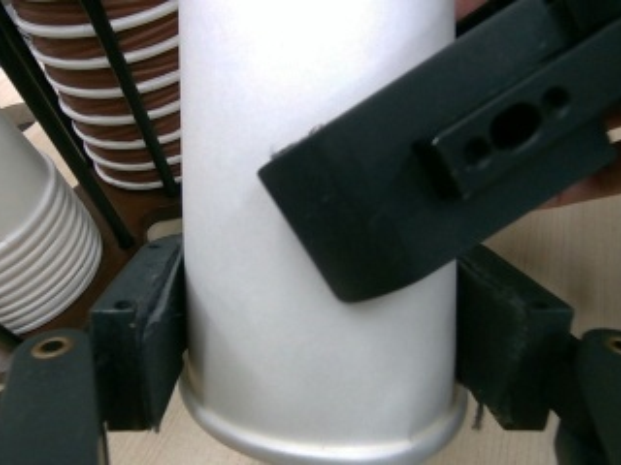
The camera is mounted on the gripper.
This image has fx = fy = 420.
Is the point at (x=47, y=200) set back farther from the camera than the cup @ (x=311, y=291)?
yes

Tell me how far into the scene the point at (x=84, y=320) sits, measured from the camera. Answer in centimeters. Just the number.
17.6

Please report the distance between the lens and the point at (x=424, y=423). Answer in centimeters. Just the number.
7.4

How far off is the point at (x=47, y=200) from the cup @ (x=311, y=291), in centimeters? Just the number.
14.0

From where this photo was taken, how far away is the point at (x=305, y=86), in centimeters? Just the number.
6.2

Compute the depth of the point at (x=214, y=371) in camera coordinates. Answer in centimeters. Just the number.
7.4

